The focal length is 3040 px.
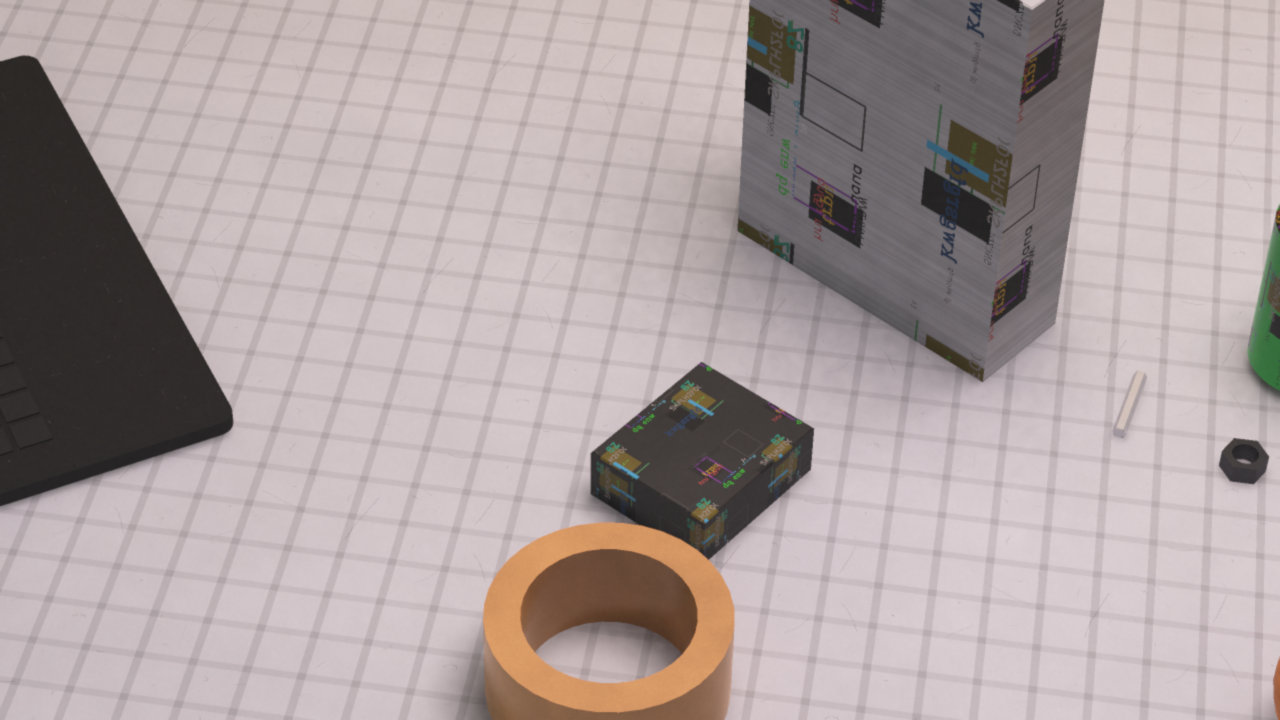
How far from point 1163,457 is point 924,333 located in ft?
0.433

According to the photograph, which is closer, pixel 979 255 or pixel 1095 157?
pixel 979 255

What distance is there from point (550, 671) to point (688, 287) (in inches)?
11.88

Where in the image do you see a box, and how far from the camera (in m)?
(702, 460), 1.393 m

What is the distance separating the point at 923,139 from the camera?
1.412 m

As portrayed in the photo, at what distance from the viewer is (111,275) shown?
1.502 meters

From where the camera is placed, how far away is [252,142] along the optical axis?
1.595 metres

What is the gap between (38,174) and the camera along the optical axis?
5.104ft

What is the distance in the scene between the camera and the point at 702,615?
1300 mm

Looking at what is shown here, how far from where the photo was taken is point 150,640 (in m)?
1.348

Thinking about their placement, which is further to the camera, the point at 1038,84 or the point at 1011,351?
the point at 1011,351

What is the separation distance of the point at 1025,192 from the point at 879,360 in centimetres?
12.8

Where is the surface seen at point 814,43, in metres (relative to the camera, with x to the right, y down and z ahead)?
(0.082, -0.149, 1.431)

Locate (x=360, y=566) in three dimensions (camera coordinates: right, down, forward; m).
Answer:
(-0.127, 0.094, 1.382)

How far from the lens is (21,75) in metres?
1.613

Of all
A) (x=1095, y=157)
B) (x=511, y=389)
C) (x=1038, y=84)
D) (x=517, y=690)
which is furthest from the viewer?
(x=1095, y=157)

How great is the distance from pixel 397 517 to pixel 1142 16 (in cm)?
54.9

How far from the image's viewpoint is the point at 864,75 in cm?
141.8
